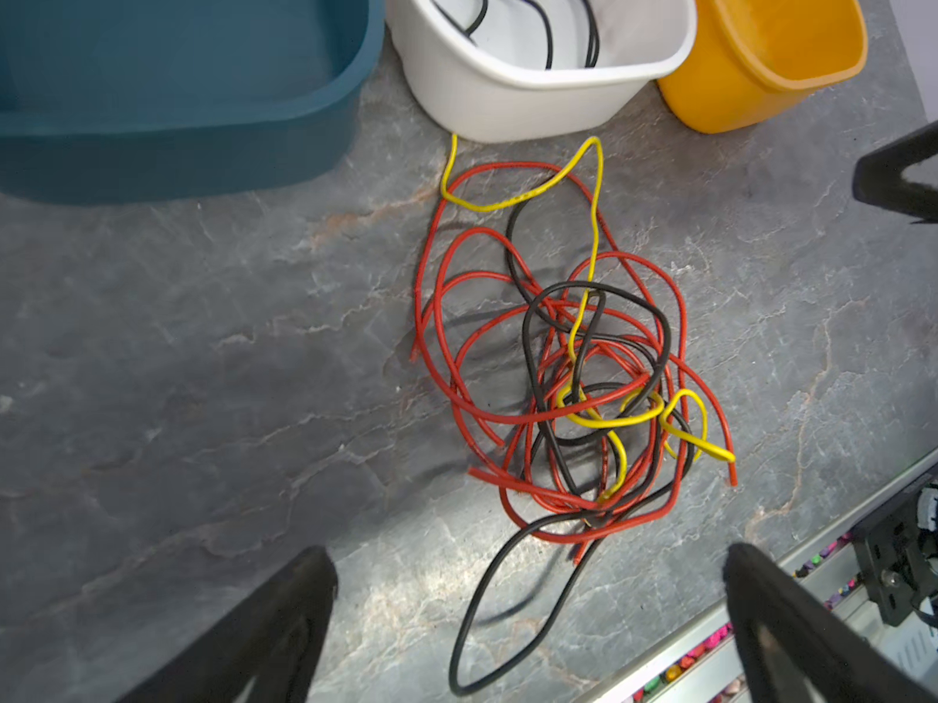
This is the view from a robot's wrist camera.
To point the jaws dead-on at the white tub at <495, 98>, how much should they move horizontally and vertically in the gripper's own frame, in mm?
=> left: 9 millimeters and up: 101 millimeters
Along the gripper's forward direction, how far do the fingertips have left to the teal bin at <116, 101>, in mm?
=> 129 millimeters
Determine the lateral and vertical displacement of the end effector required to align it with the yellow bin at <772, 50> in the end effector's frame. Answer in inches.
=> right: 8.6 inches and up: 5.8 inches
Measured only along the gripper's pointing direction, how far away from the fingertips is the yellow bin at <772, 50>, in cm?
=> 34.2 centimeters
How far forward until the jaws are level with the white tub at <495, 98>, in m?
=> 0.148 meters
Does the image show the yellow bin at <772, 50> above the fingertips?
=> yes
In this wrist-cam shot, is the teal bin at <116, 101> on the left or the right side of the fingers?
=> left
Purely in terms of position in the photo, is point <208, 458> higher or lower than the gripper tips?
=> higher
